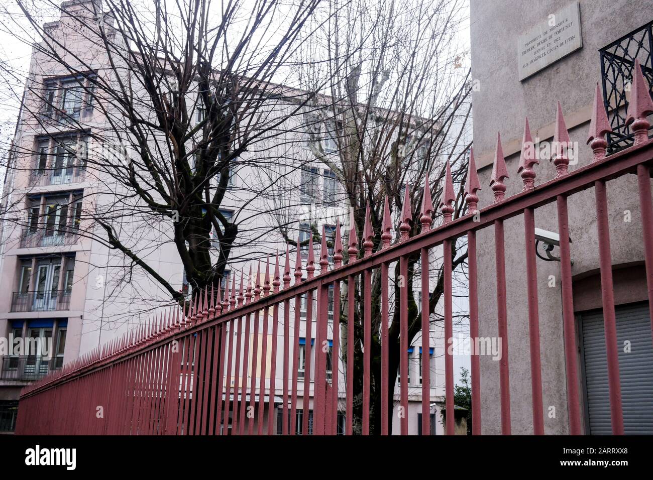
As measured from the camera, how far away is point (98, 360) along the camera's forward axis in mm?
8219

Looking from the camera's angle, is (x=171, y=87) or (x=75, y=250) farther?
(x=75, y=250)

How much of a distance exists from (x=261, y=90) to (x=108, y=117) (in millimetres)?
1855

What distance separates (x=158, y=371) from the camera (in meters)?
5.98

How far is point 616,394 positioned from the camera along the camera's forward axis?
6.66 ft

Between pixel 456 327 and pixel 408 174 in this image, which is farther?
pixel 456 327

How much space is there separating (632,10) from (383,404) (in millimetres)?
6414

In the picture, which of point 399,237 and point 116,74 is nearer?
point 116,74

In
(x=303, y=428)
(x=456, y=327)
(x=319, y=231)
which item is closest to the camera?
(x=303, y=428)

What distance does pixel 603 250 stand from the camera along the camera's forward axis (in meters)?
2.12

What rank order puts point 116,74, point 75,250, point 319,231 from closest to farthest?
point 116,74 < point 319,231 < point 75,250

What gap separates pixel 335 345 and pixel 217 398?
154 centimetres

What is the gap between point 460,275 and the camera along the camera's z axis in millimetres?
18516

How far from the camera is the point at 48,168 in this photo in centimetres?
1030

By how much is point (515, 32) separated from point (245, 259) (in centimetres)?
524

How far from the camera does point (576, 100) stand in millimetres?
7867

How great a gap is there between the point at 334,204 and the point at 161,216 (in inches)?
121

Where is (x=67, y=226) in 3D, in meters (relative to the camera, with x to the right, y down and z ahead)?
(-3.73, -0.20, 8.87)

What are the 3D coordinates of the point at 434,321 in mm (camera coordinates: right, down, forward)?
(2364, 1791, 13547)

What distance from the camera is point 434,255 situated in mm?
17781

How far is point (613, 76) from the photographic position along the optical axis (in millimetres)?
6863

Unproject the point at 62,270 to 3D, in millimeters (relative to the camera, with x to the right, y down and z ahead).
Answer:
(-13452, 1574, 31469)

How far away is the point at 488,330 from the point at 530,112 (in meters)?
3.11
